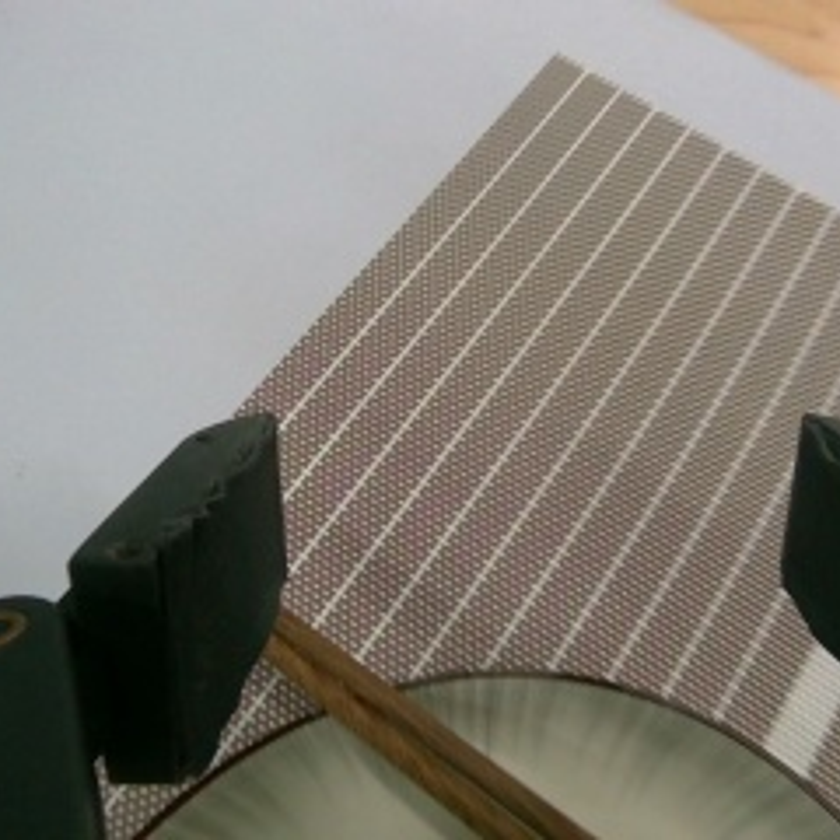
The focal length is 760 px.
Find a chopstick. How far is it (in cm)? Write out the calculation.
Pixel: (488, 796)
Endpoints: (400, 769), (436, 722)
Span in pixels = sqrt((436 - 400)^2 + (769 - 722)^2) = 59 px
Physical span: about 1.1 cm
Distance from the camera = focal length * physical span / span in pixels = 760 * 1.1 / 59 = 14.2 cm
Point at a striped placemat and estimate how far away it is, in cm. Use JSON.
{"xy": [544, 393], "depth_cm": 20.3}
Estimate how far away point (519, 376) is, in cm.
20.5
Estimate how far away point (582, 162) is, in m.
0.231
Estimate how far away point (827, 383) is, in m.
0.209
